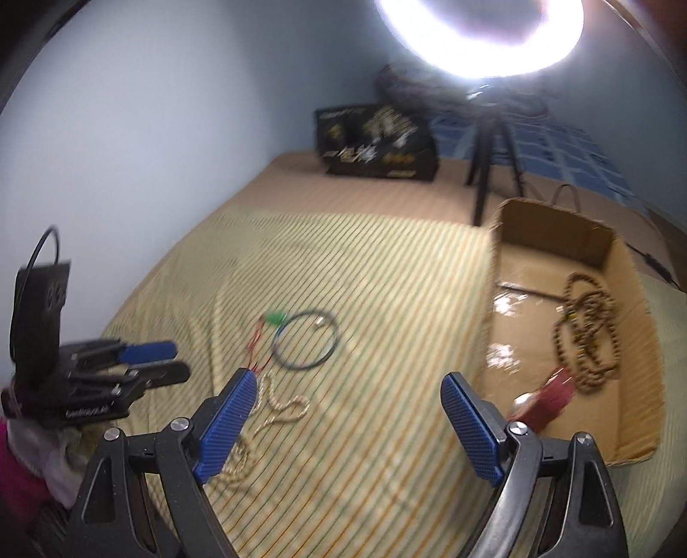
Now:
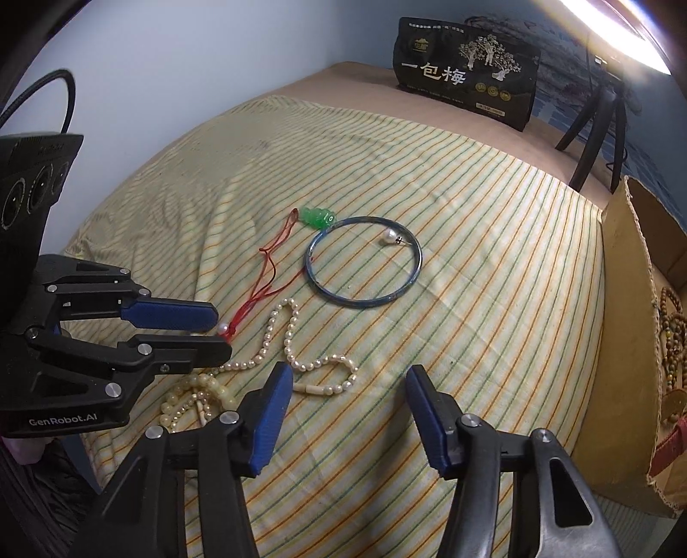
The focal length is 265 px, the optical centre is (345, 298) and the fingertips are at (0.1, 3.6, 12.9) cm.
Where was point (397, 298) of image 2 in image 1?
[327, 359]
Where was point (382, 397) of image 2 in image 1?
[323, 415]
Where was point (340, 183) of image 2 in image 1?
[288, 288]
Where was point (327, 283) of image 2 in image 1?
[288, 358]
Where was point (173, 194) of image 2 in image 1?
[177, 309]
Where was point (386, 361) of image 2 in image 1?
[323, 396]
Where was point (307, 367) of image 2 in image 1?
[282, 408]
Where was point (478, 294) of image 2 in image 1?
[377, 344]
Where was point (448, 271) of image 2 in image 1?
[356, 335]
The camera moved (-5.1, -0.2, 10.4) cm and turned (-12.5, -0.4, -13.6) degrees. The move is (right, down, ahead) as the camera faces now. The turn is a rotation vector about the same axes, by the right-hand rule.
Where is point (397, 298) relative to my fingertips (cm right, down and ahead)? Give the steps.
Match in image 1: (327, 359)
Lens distortion: small
Corrected for the turn = (327, 359) rotated by (12.5, 0.4, 13.6) degrees = (322, 295)
Parallax in x = 322 - 397 = -75 px
Pixels from centre = 322 - 345 = -23 px
Depth = (focal length * move right - pixels from centre * move ahead) / parallax = (265 * (-5.1) - (-23) * 10.4) / (-75) = (-1351.5 - (-239.2)) / (-75) = -1112.3 / (-75) = 14.8 cm
Right of the camera = (x - centre x) * depth / focal length = (397 - 345) * 14.8 / 265 = 2.9 cm
Down from the camera = (y - centre y) * depth / focal length = (298 - 298) * 14.8 / 265 = 0.0 cm
Offset = (right, down, depth) - fingertips = (2.9, 0.0, 14.8) - (0.1, 3.6, 12.9) = (2.8, -3.6, 1.9) cm
Between the fingers? no
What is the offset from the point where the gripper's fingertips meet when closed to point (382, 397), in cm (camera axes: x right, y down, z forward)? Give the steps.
Match in image 1: (323, 415)
Lens distortion: too large to triangulate
Depth by eye ~ 11.8 cm
Right of the camera ~ 1.7 cm
Down from the camera ~ 4.6 cm
Offset = (right, down, depth) - fingertips = (1.7, 4.6, 11.8) - (0.1, 3.6, 12.9) = (1.6, 1.0, -1.1) cm
Between the fingers? yes
